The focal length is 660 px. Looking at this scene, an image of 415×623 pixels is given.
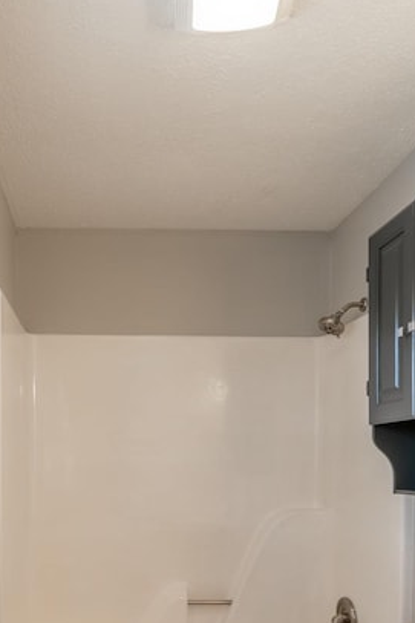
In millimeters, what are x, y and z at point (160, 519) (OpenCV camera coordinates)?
(-231, 1040, 3141)

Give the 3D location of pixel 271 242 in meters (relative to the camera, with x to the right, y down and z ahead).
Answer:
(0.30, -0.30, 3.52)

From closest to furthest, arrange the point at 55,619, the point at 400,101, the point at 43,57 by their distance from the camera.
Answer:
1. the point at 43,57
2. the point at 400,101
3. the point at 55,619

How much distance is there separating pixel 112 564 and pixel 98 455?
548 mm

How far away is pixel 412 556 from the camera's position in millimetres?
2366

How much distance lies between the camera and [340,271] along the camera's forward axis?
3400 mm

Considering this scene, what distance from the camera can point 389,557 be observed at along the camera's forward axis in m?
2.50

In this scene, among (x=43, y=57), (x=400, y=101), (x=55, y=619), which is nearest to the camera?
(x=43, y=57)

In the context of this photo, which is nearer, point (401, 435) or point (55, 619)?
point (401, 435)

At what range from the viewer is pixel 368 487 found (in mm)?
2765

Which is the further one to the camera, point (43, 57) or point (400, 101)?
point (400, 101)

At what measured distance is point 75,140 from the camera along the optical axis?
246 cm

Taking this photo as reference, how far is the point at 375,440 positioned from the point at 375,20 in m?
1.18

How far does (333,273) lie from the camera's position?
3.50 metres

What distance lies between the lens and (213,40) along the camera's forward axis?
1933 millimetres

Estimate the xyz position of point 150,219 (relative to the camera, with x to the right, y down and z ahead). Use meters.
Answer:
(-0.28, -0.40, 3.28)

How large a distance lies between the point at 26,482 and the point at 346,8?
2.21 metres

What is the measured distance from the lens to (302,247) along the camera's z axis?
3539 mm

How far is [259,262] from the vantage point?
349cm

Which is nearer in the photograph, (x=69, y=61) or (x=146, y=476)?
(x=69, y=61)

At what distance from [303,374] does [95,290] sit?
1129 mm

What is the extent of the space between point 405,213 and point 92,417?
1765mm

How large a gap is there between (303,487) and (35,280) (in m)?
1.69
